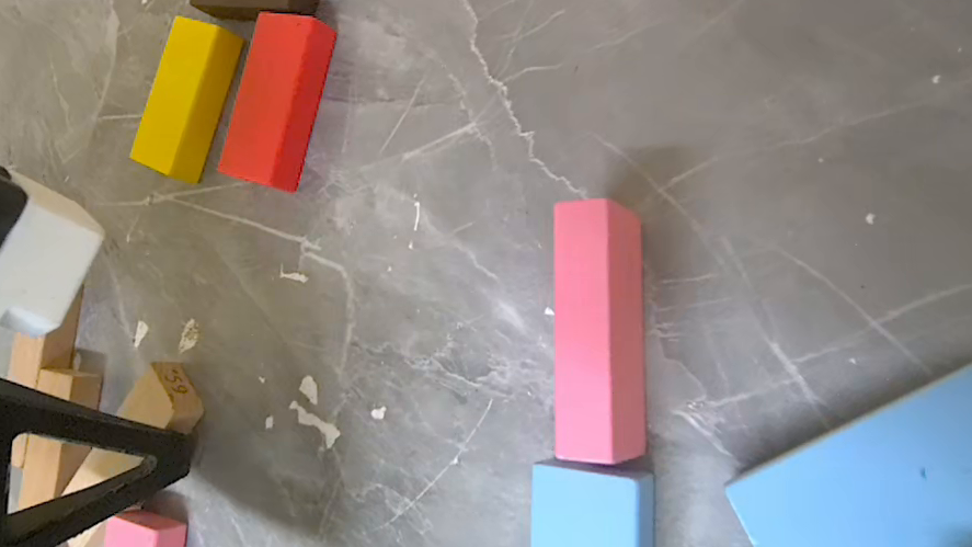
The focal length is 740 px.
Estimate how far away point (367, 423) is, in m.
0.24
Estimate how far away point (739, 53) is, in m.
0.20
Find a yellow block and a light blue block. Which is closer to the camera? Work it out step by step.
Yellow block: pixel (196, 66), depth ~ 29.9 cm
Light blue block: pixel (935, 477), depth ~ 15.3 cm
Compare the depths: 15.3 < 29.9
Answer: light blue block
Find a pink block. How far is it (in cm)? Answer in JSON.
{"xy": [598, 304], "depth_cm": 18.3}
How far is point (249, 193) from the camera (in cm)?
29.3
